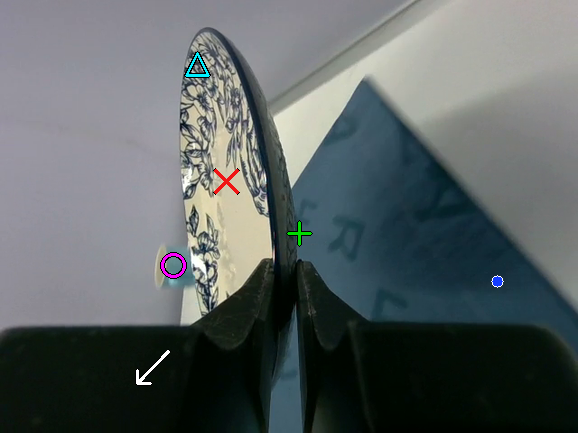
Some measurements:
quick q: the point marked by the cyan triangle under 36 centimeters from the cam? Yes
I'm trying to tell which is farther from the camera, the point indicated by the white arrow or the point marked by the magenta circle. I think the point marked by the magenta circle.
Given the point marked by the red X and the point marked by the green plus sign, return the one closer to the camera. The point marked by the red X is in front.
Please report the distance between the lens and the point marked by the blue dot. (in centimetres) Roughly 24.8 centimeters.
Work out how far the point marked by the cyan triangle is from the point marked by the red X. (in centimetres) That's roughly 6.9 centimeters.
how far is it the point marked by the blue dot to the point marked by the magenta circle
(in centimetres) Close to 57.7 centimeters.
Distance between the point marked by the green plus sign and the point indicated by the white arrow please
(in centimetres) It's about 44.3 centimeters.
